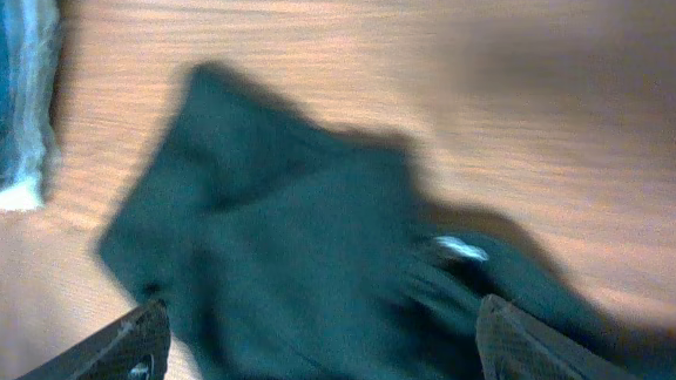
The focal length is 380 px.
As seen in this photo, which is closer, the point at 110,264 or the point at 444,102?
the point at 444,102

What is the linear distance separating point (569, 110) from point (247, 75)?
21.7 cm

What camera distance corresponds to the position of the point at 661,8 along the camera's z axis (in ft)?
0.710

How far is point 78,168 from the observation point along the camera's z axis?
0.331 meters

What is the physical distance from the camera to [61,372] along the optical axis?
5.9cm

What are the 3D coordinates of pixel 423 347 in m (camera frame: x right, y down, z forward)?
(0.052, 0.098, 0.237)

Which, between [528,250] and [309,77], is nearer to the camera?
[528,250]

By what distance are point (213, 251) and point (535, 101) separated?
23.8cm

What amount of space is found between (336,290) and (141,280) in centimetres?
16.4

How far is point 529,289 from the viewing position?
225 millimetres

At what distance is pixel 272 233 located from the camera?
266mm

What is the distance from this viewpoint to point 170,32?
0.311 m

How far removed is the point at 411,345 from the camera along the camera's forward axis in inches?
9.38

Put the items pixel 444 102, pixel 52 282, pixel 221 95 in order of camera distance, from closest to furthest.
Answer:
pixel 444 102
pixel 221 95
pixel 52 282

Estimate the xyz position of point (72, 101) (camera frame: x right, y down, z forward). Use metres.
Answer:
(-0.246, -0.082, 0.338)

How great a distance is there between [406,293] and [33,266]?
0.340 metres

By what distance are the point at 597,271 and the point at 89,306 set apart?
0.375 meters

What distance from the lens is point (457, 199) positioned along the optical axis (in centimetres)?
23.9

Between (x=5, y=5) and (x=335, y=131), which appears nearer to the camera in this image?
(x=335, y=131)

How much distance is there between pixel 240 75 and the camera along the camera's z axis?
0.948 feet

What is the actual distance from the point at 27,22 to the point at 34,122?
84 millimetres

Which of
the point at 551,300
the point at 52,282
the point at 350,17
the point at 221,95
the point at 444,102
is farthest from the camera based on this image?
the point at 52,282

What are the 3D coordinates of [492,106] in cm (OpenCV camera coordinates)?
(9.4, -5.1, 23.7)
